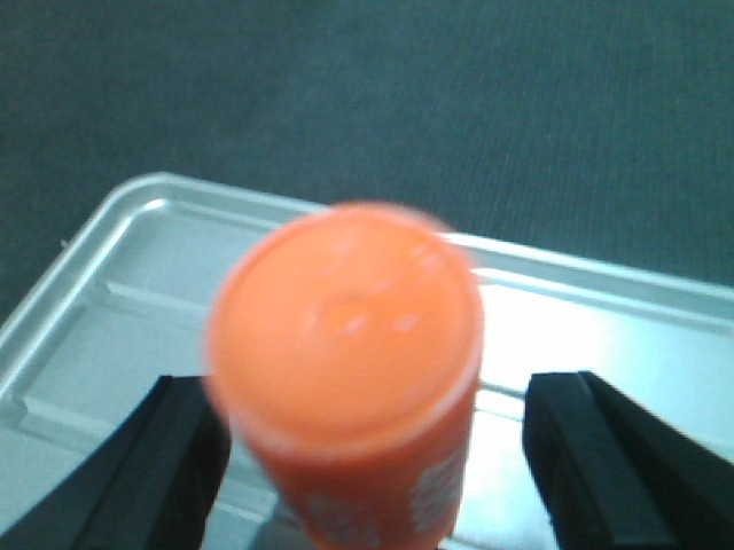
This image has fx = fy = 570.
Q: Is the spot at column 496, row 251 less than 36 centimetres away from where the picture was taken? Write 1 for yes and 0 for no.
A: 1
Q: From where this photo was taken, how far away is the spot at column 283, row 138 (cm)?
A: About 23.6 centimetres
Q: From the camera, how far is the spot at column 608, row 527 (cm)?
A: About 7.4 centimetres
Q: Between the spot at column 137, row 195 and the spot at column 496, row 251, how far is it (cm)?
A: About 13.2 centimetres
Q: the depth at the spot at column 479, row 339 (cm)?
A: About 8.9 centimetres
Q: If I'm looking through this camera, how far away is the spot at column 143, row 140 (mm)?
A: About 235 millimetres
